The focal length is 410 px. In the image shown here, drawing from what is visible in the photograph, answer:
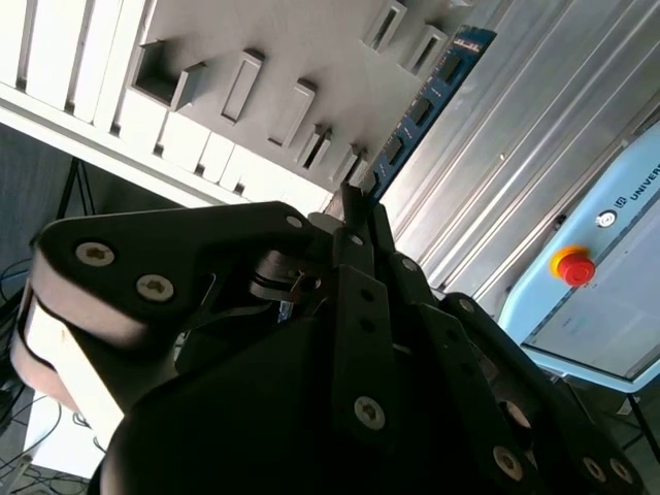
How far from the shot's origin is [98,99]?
13.68 inches

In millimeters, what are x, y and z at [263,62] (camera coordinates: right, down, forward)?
(-52, -145, 324)

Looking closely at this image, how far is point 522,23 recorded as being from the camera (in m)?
0.31

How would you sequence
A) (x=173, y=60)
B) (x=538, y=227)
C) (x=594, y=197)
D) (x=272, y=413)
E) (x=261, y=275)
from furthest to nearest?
(x=538, y=227) > (x=594, y=197) > (x=173, y=60) > (x=261, y=275) > (x=272, y=413)

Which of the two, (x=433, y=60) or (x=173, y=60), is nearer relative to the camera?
(x=433, y=60)

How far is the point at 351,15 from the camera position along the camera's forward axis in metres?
0.31

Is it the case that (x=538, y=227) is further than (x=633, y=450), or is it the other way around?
(x=633, y=450)

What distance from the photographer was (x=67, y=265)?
0.07 metres

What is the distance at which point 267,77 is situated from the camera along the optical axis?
1.083ft

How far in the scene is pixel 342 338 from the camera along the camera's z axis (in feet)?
0.27

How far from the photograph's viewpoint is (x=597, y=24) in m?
0.31

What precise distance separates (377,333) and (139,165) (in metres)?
0.36

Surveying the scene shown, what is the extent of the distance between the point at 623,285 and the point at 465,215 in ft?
0.57

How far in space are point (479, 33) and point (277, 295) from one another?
10.9cm

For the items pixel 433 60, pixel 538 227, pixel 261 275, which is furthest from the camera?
pixel 538 227

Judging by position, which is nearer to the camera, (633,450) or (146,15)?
(146,15)

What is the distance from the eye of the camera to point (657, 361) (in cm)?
46.3

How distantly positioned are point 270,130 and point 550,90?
237 mm

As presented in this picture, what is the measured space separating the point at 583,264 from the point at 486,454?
351 mm

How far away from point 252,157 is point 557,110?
0.27 meters

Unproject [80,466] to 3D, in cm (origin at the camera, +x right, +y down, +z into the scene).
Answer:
(-112.9, 101.4, 184.0)

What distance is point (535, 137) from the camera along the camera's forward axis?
0.36 metres

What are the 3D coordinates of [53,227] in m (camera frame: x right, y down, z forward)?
(-0.052, -0.003, 0.076)
